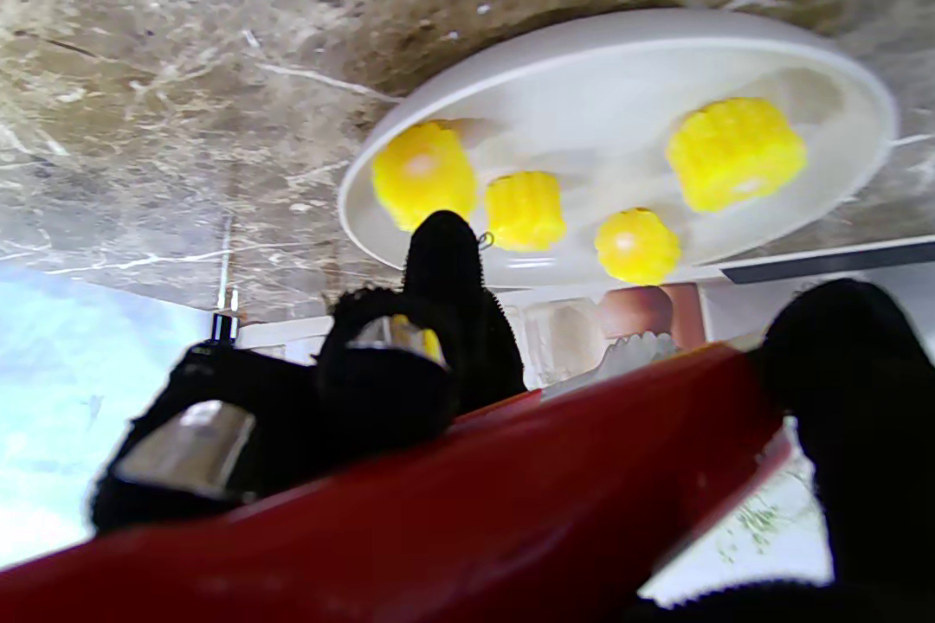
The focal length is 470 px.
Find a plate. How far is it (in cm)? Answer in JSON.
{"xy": [565, 105], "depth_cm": 20.8}
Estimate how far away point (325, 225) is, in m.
0.344
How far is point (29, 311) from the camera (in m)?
2.195
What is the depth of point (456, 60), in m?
0.187
